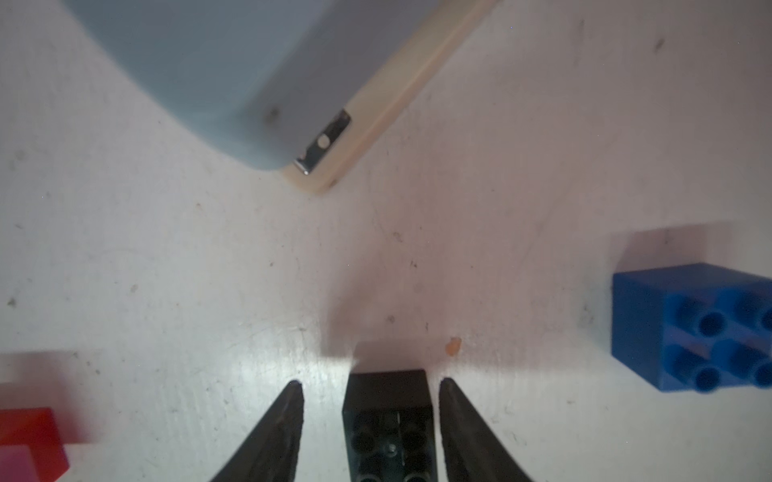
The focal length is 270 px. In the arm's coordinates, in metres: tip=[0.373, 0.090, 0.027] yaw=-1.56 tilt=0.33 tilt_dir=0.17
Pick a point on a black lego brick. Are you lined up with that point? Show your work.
Black lego brick: at (389, 413)
Where the gripper would land: (376, 376)
Gap right in the picture ≈ 0.005 m
Gap up in the picture ≈ -0.006 m
Picture right, in the arm's axes = (cos(yaw), sin(yaw)) = (cos(-1.56), sin(-1.56)) = (0.011, -1.000)
Picture up, in the arm's axes = (-sin(yaw), cos(yaw)) = (1.000, 0.011)
Move = gap right * picture right + gap up * picture up = 0.005 * (0.011, -1.000) + (-0.006) * (1.000, 0.011) = (-0.006, -0.005) m
New position = tip + move = (0.373, 0.090) + (-0.006, -0.005) = (0.367, 0.085) m
Length of the move = sqrt((-0.006)^2 + (-0.005)^2) = 0.008 m
Lined up (within 0.02 m)? 0.008 < 0.02, so yes
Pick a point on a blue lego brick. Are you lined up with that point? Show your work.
Blue lego brick: at (689, 330)
Where the gripper would land: (376, 376)
Gap right in the picture ≈ 0.098 m
Gap up in the picture ≈ 0.027 m
Picture right, in the arm's axes = (cos(yaw), sin(yaw)) = (cos(-1.56), sin(-1.56)) = (0.011, -1.000)
Picture up, in the arm's axes = (-sin(yaw), cos(yaw)) = (1.000, 0.011)
Move = gap right * picture right + gap up * picture up = 0.098 * (0.011, -1.000) + 0.027 * (1.000, 0.011) = (0.028, -0.098) m
New position = tip + move = (0.373, 0.090) + (0.028, -0.098) = (0.401, -0.008) m
Length of the move = sqrt(0.028^2 + (-0.098)^2) = 0.102 m
Lined up (within 0.02 m)? 0.102 >= 0.02, so no
